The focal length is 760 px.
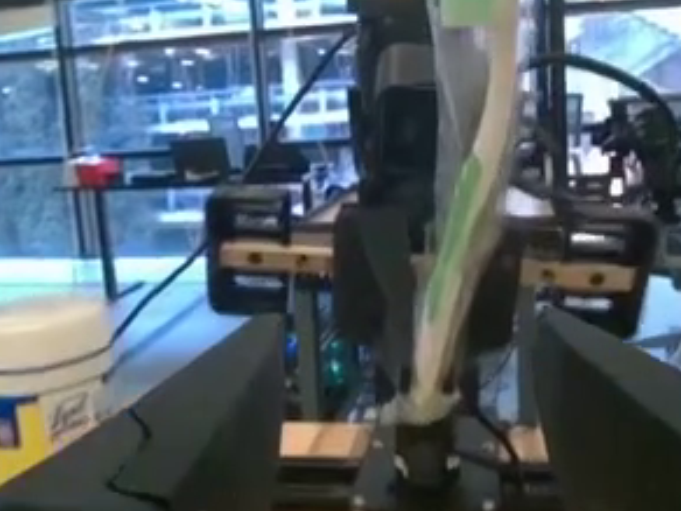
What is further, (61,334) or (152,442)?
(61,334)

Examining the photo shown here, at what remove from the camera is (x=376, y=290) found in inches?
11.32

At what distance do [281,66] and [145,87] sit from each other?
0.93 metres

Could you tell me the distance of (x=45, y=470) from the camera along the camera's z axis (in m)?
0.06

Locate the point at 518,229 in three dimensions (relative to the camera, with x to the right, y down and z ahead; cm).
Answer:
(7.0, -1.0, 29.3)

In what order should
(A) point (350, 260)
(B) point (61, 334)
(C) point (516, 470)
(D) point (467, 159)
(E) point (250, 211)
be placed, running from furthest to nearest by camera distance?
(C) point (516, 470)
(B) point (61, 334)
(E) point (250, 211)
(A) point (350, 260)
(D) point (467, 159)

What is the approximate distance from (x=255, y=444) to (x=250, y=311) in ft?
0.84

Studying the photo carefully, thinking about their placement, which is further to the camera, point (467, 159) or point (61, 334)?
point (61, 334)

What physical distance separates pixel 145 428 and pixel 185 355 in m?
3.60

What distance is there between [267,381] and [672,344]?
3.35m

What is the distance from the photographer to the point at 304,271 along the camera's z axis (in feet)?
1.03

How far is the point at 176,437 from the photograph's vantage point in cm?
6.9

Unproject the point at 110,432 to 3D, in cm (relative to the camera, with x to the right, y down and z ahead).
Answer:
(-2.1, 1.6, 7.0)

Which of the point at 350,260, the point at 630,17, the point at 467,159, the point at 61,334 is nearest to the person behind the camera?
the point at 467,159

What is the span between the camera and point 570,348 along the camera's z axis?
93mm

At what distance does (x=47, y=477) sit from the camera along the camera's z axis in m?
0.06

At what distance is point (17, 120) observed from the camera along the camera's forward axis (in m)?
5.07

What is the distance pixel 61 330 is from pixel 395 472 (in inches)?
12.30

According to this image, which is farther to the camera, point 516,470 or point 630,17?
point 630,17

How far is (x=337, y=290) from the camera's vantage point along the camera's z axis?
0.30 metres

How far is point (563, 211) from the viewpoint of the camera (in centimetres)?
30.5

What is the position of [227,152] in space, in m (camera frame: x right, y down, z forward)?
(-0.638, -0.586, 4.263)

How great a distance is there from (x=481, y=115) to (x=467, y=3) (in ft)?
0.08
